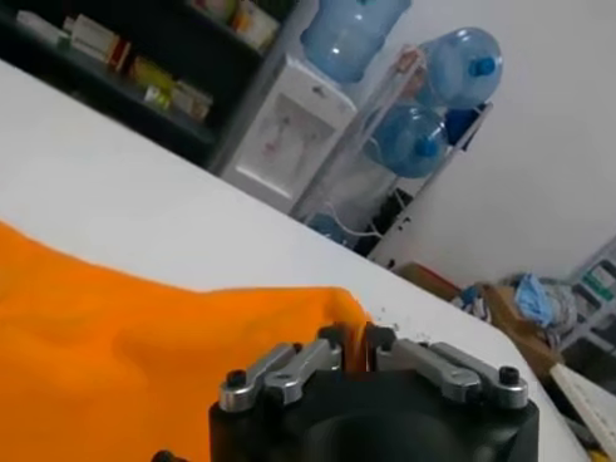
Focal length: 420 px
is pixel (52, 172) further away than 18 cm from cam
yes
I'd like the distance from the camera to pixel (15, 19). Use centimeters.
I'd say 140.0 cm.
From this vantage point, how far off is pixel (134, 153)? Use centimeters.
49.8 cm from the camera.
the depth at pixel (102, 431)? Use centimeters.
Approximately 25.6 cm.
